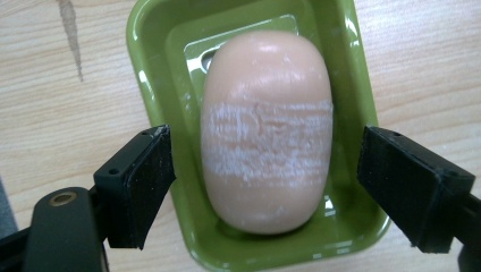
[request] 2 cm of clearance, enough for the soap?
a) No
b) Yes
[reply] a
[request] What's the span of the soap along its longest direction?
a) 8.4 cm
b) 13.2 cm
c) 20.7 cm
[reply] a
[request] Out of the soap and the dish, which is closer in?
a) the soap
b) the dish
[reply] a
